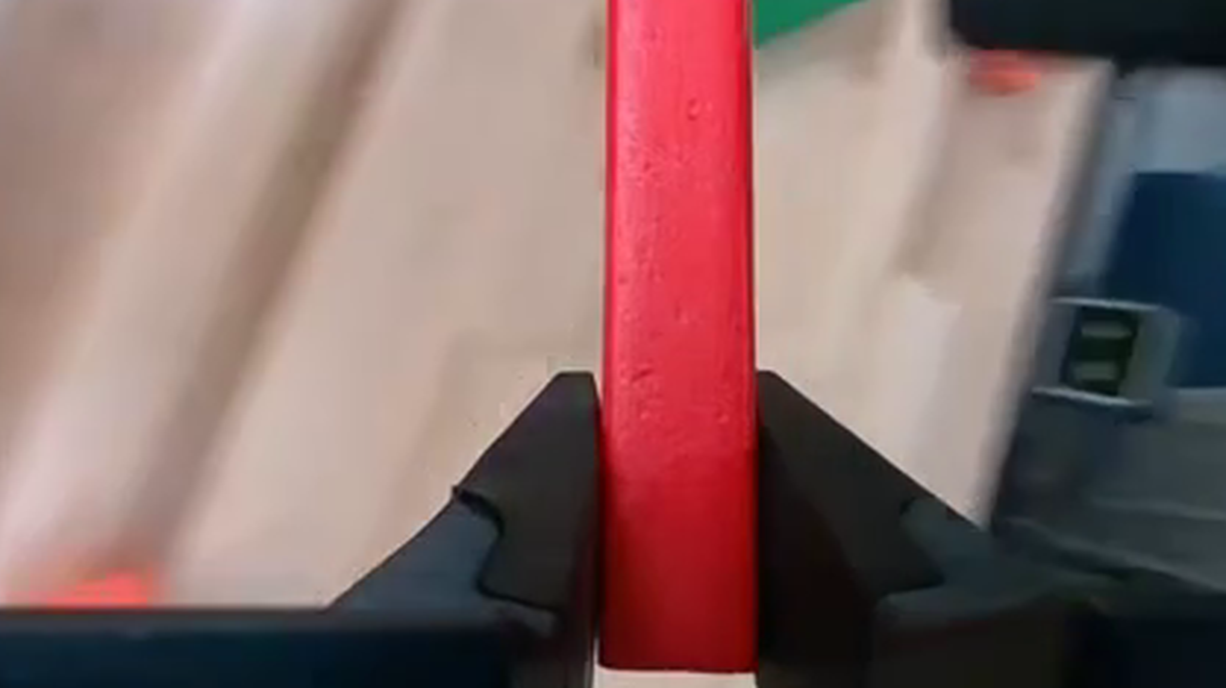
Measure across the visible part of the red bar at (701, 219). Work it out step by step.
True span ~ 1.4 cm
Edge pixels: (610, 219), (751, 219)
Apparent span = 751 - 610 = 141 px
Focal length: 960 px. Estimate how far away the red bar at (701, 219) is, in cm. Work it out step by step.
Distance from the camera = focal length * true span / apparent span = 960 * 1.4 / 141 = 9.5 cm
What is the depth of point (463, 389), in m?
0.27
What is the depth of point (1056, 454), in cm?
41.5
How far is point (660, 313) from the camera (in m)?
0.09
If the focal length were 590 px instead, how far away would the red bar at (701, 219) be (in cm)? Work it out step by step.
Distance from the camera = focal length * true span / apparent span = 590 * 1.4 / 141 = 5.9 cm
